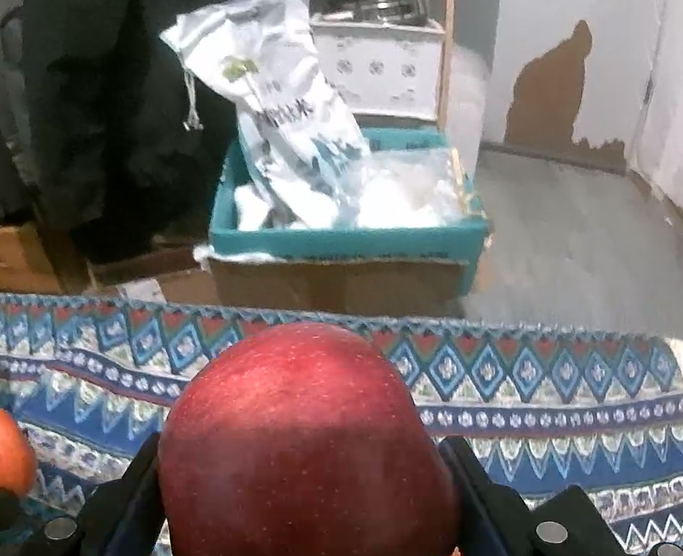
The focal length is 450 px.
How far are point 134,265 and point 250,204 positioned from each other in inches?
12.94

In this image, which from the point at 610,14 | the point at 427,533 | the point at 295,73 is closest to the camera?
the point at 427,533

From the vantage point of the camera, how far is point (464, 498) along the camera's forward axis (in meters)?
0.084

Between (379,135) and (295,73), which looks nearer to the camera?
(295,73)

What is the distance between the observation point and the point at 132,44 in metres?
0.525

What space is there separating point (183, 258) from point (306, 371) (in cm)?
77.9

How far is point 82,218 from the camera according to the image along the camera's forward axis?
0.607m

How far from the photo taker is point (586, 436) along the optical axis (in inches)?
12.31

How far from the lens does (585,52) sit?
4.307ft

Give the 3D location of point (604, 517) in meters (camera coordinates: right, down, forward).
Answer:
(0.204, 0.172, 0.258)

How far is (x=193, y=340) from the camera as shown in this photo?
1.188 ft

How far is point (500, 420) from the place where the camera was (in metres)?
0.327

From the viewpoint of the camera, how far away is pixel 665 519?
9.40 inches

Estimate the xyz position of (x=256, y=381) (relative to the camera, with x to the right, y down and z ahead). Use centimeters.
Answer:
(-1.6, 1.9, 8.0)

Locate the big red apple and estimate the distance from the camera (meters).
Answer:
(303, 475), 0.068 meters

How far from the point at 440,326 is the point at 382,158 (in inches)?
10.65

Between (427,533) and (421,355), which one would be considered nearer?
(427,533)

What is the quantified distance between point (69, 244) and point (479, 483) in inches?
40.43
